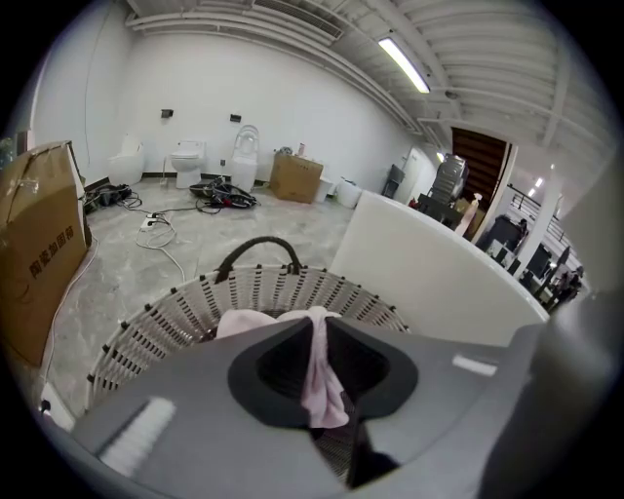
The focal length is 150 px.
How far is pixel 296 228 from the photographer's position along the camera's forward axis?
1389mm

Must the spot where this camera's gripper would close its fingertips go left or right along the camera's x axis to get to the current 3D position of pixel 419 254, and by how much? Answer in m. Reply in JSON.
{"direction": "right", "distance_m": 0.195}

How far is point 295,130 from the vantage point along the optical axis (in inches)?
84.89

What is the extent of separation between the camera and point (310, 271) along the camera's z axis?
27.8cm

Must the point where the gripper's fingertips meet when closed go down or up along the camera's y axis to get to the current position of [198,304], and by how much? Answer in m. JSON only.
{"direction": "down", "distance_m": 0.030}

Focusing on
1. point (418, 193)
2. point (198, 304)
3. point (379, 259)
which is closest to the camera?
point (198, 304)

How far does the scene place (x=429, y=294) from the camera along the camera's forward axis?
0.775 feet

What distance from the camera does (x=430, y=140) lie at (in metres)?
2.97

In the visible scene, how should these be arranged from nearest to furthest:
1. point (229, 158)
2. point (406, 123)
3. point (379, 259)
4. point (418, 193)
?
1. point (379, 259)
2. point (229, 158)
3. point (406, 123)
4. point (418, 193)

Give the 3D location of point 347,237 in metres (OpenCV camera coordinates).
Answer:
(0.092, -0.032, 0.429)

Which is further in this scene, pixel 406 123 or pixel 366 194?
pixel 406 123

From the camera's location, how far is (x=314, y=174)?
6.662 feet

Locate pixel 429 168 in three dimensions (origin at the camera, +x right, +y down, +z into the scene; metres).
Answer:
(4.307, -3.059, 4.363)

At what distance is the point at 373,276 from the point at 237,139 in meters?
2.51

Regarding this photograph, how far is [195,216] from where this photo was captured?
0.99 m

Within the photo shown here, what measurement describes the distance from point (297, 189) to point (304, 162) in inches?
15.91

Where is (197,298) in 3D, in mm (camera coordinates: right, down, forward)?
(-171, 73, 170)

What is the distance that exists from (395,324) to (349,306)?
103 millimetres

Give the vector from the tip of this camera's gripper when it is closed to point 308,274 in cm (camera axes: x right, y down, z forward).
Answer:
(-2.4, -0.2, 17.0)

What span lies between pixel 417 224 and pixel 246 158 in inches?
94.64

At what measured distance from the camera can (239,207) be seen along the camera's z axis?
1.36 m

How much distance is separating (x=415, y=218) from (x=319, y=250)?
0.94m

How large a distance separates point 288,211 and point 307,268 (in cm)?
153.7

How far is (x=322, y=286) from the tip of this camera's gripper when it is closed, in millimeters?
190

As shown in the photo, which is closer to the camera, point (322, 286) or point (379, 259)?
point (322, 286)

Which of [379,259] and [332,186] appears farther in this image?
[332,186]

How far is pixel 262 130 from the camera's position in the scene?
6.352 ft
